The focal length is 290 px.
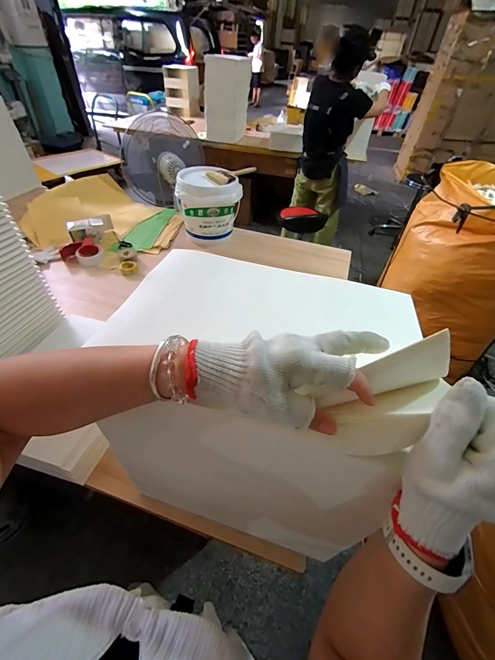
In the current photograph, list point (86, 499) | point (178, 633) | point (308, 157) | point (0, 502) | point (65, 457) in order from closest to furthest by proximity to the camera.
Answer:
point (178, 633), point (65, 457), point (0, 502), point (86, 499), point (308, 157)

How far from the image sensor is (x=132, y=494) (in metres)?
0.602

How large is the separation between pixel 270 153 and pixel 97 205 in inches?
60.78

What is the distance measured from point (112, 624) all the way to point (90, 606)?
24 millimetres

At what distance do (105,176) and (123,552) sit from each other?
1.638 metres

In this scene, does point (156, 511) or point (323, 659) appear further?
point (156, 511)

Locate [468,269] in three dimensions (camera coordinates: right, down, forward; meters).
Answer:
(1.051, -0.286, 1.395)

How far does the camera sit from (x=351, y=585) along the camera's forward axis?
28.4 centimetres

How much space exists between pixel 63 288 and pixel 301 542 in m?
1.064

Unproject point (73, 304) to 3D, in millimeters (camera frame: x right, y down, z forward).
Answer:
(-607, -90, 1021)

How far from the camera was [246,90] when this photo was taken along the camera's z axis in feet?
7.112

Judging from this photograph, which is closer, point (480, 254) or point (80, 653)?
point (80, 653)

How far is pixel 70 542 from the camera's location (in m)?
1.166

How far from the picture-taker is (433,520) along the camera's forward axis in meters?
0.215

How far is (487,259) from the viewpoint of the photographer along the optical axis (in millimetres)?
1341

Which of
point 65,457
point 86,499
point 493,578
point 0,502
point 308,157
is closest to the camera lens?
point 65,457

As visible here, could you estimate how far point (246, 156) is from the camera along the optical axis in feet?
7.761

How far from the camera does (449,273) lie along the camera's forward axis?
144.6cm

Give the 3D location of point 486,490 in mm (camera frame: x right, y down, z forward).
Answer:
(154, 104, 189)

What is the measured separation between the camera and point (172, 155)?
1.349 metres

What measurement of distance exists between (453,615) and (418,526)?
3.857ft

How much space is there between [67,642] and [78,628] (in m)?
0.012

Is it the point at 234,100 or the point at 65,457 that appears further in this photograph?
the point at 234,100
